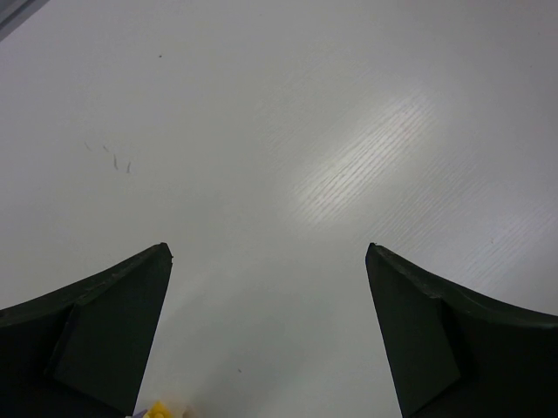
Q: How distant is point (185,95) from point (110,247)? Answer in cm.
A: Approximately 19.7 cm.
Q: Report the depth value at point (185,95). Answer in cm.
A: Maybe 40.1 cm.
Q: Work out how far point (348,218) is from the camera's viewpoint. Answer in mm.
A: It's roughly 381 mm from the lens.
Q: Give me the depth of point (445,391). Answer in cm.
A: Around 8.0 cm.
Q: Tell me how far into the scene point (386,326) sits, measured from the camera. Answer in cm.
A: That's 12.3 cm.
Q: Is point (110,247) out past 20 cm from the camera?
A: Yes.
